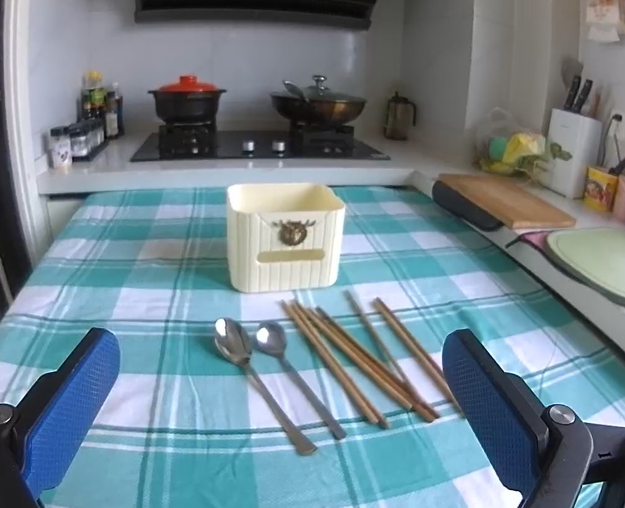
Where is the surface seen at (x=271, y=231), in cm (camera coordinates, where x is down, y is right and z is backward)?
(-3.0, -5.4, -50.2)

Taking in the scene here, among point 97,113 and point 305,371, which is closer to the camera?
point 305,371

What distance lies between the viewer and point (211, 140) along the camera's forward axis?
1088mm

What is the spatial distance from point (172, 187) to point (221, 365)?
598mm

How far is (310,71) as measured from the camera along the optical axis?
53.92 inches

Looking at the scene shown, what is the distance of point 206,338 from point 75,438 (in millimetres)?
379

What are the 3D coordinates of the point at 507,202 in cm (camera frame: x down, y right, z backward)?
(-10.4, 43.1, -76.3)

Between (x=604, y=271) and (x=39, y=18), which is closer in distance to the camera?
(x=604, y=271)

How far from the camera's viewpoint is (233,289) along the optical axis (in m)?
0.546

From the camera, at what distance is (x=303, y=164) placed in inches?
38.32

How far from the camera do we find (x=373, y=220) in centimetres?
81.6

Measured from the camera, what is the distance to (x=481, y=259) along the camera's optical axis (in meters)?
0.688

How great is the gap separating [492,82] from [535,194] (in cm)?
40.9

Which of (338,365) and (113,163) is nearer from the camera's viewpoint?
(338,365)

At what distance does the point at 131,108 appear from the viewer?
1.248 m

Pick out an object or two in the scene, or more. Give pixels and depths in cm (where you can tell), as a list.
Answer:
- teal checked tablecloth (172,482): 26.6 cm
- red-lidded pot (187,104): 100.8 cm
- wooden board (507,200): 78.1 cm
- green cutting board (616,262)
- cream utensil box (285,237): 51.0 cm
- wok (319,107): 106.0 cm

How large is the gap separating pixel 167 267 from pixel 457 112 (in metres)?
1.017

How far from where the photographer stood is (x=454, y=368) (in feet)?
0.345
